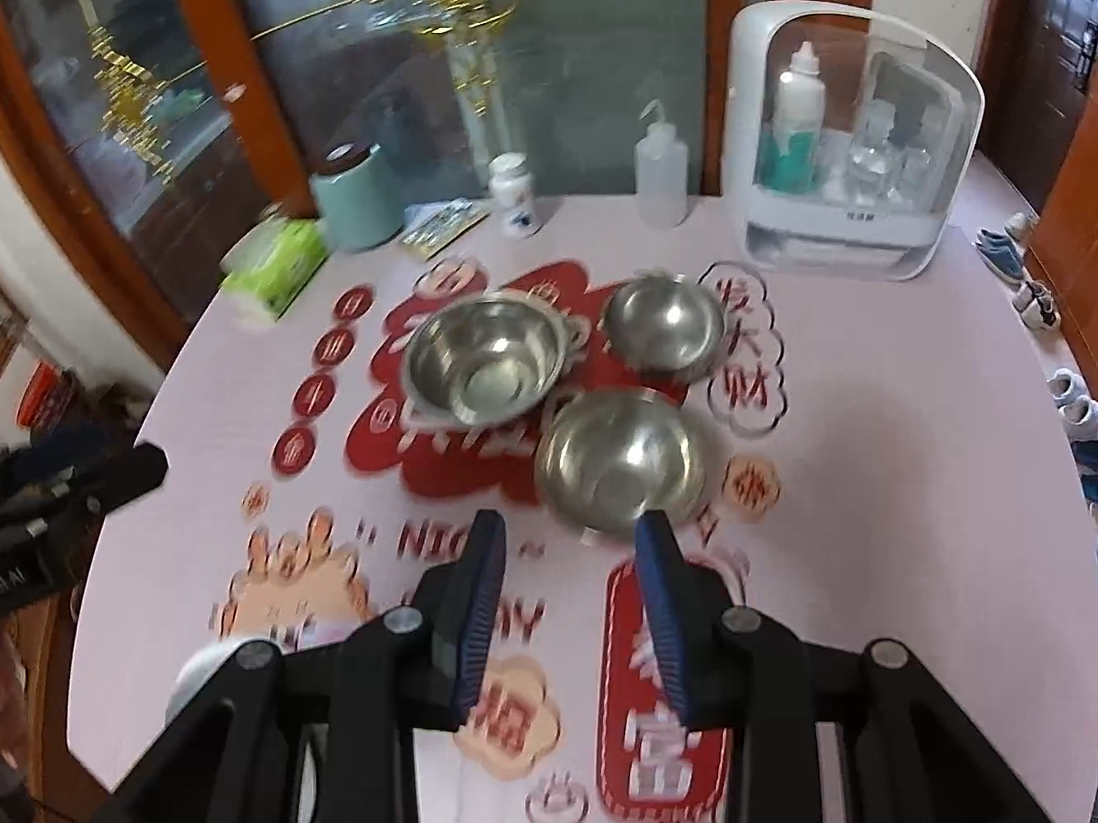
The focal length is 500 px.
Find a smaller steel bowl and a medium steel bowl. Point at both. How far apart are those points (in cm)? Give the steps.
Smaller steel bowl: pixel (661, 325), depth ≈ 45.2 cm
Medium steel bowl: pixel (619, 455), depth ≈ 37.9 cm
Offset in the image plane ≈ 11.8 cm
Depth offset = 45.2 - 37.9 = 7.3 cm
Total distance = √(offset in the image plane² + depth offset²) = √(11.8² + 7.3²) = 13.9 cm
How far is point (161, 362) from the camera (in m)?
1.11
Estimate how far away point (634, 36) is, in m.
0.49
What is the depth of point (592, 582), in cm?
36.3
